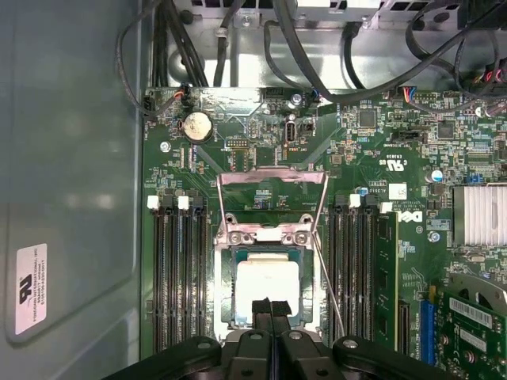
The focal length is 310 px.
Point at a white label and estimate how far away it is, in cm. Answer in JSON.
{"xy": [30, 257], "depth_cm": 11.7}
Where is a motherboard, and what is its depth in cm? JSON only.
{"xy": [275, 186], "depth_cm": 22.9}
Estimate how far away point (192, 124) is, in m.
0.223
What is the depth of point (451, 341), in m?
0.198
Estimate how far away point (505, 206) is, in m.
0.218
